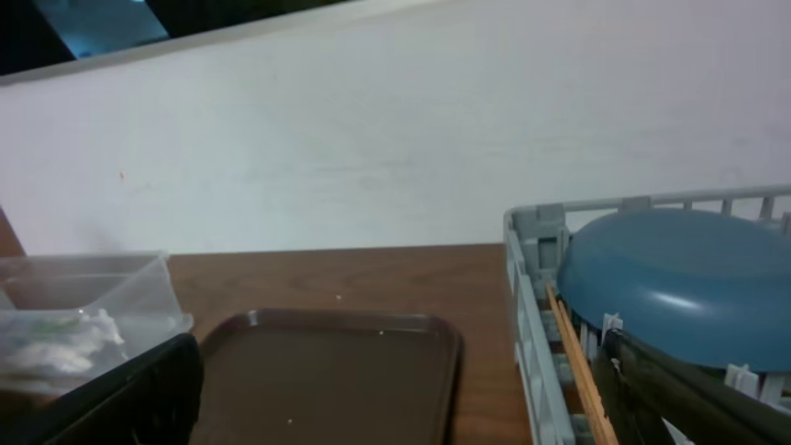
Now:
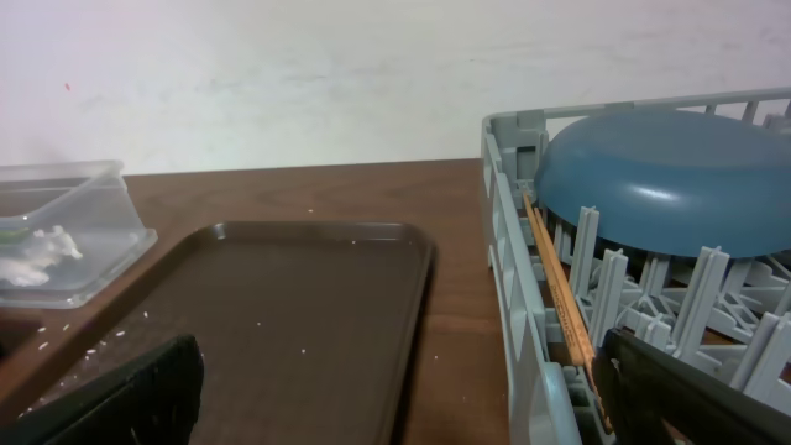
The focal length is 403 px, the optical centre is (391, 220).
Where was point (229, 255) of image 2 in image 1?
[261, 343]
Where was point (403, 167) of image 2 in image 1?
[428, 252]
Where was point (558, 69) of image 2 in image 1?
[574, 162]
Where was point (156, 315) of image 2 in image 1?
hidden
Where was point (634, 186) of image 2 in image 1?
[654, 292]
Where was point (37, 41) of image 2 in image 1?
[103, 139]
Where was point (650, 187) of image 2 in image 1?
[669, 294]
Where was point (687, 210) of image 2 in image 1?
[708, 320]
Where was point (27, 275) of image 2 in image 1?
[73, 361]
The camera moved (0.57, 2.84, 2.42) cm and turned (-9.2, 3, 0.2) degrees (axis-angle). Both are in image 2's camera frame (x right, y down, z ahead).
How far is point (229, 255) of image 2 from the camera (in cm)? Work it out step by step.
In image 1: (261, 343)
Lens distortion: small
Corrected for the turn = (261, 343) rotated by (9.2, -3, -0.2) degrees = (243, 277)
Parallax in y = 277 - 255 = 22 px
Pixels from centre = 277 - 220 = 57 px
Depth = (focal length * move down - pixels from centre * move ahead) / parallax = (403 * 2.84 - 57 * 2.42) / 22 = (1144.52 - 137.94) / 22 = 1006.58 / 22 = 45.8 cm
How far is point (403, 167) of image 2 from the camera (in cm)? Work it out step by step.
In image 1: (428, 252)
Lens distortion: small
Corrected for the turn = (428, 252) rotated by (9.2, -3, -0.2) degrees = (407, 187)
Parallax in y = 187 - 167 = 20 px
Pixels from centre = 187 - 220 = -33 px
Depth = (focal length * move down - pixels from centre * move ahead) / parallax = (403 * 2.84 - (-33) * 2.42) / 20 = (1144.52 - (-79.86)) / 20 = 1224.38 / 20 = 61.2 cm
